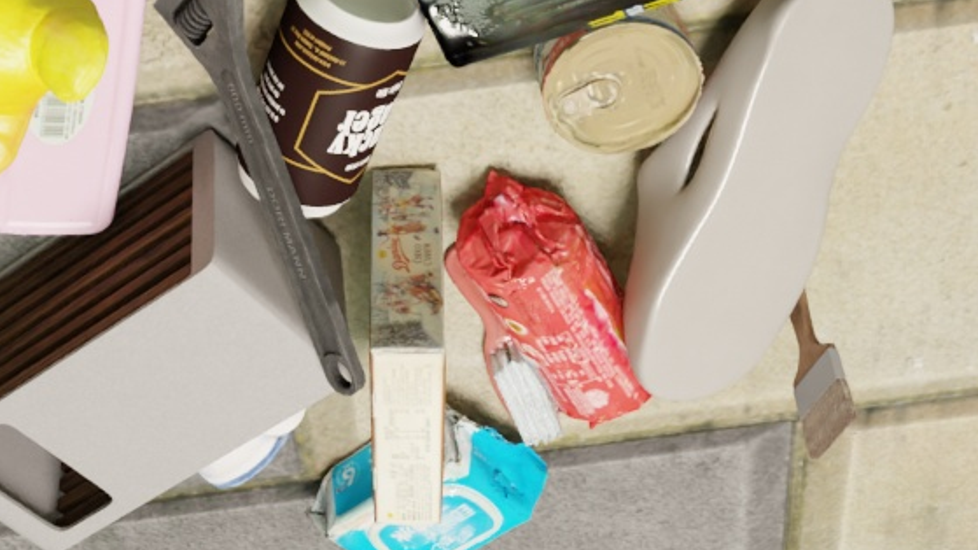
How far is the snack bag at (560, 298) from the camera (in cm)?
94.8
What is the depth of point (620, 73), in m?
0.848
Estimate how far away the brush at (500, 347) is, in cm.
100.3
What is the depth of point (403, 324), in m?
0.893
